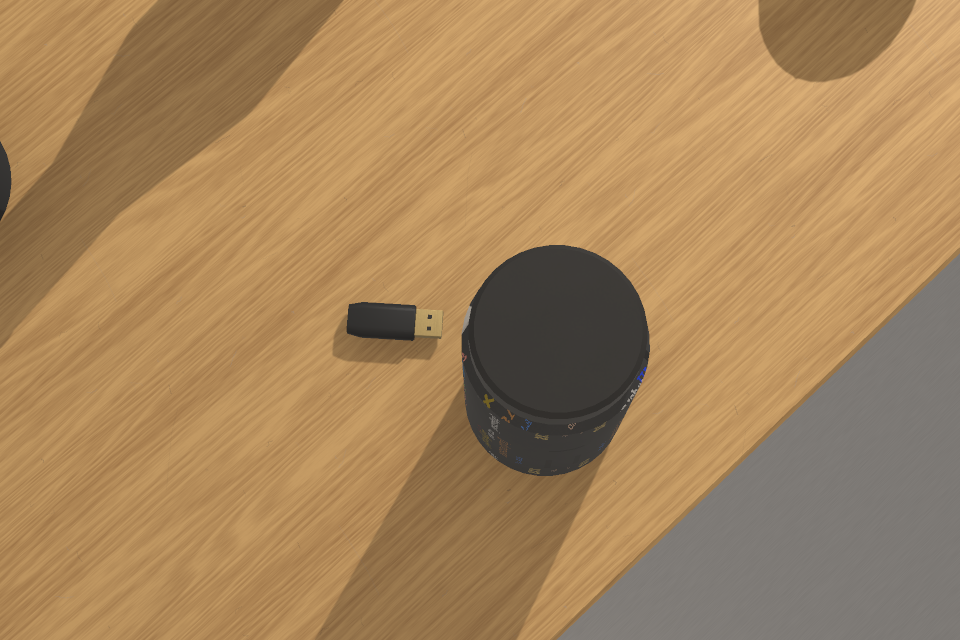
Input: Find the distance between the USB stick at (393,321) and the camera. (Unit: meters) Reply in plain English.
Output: Maybe 0.646 m.
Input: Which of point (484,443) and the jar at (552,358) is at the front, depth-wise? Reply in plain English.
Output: The jar at (552,358), it seems.
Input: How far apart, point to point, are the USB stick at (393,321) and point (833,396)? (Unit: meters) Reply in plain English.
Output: Roughly 0.853 m.
